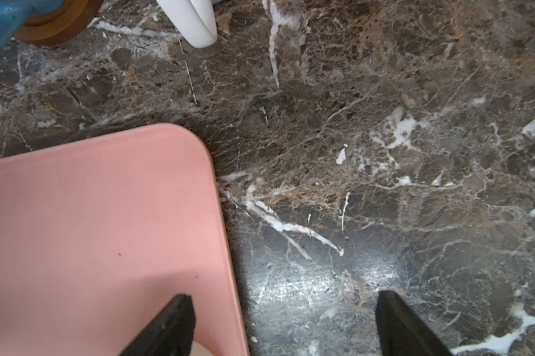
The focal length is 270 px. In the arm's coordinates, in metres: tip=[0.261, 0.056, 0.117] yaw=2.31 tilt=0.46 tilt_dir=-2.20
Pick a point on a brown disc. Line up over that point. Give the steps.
Brown disc: pixel (48, 29)
Spot straight below the gripper: (297, 223)
Offset right in the image ≈ -0.188 m
Offset up in the image ≈ 0.137 m
Image right, in the arm's axes = (cos(yaw), sin(yaw)) = (cos(2.31), sin(2.31)) = (-0.674, 0.739)
Image up, in the arm's axes = (-sin(yaw), cos(yaw)) = (-0.739, -0.674)
Move = offset right × image right + offset up × image up = -0.188 × (-0.674, 0.739) + 0.137 × (-0.739, -0.674) = (0.025, -0.231) m
New position = tip + move = (0.261, 0.056) + (0.025, -0.231) = (0.286, -0.175) m
Length of the move = √(0.025² + (-0.231)²) = 0.232 m
Lined up already (within 0.02 m)? 0.232 ≥ 0.02, so no
